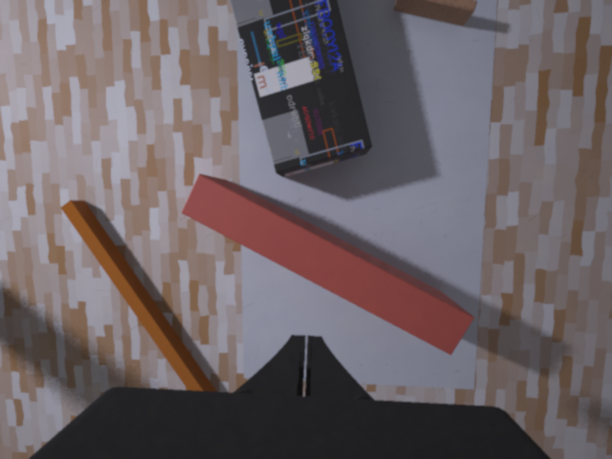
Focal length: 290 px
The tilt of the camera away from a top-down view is 7 degrees.
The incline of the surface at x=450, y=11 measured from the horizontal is 90 degrees.
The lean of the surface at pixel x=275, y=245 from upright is 90 degrees.
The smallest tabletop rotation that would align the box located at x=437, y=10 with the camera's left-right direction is 15 degrees.
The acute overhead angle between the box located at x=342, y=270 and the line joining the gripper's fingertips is 25 degrees.
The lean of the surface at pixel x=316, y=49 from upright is 90 degrees.
